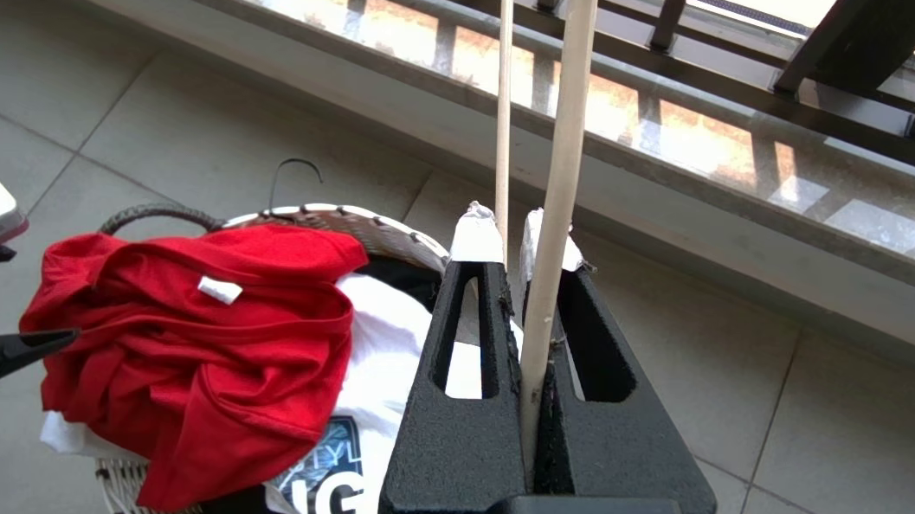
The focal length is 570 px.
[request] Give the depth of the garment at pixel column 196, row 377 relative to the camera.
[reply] 42.5cm
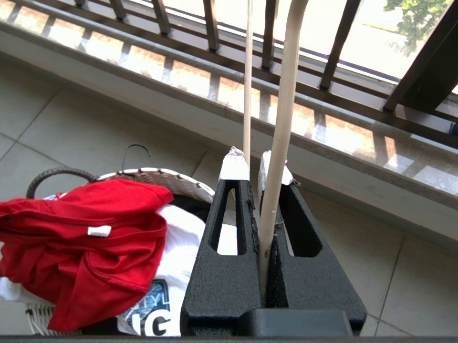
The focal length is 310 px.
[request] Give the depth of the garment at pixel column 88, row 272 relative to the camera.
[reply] 43.5cm
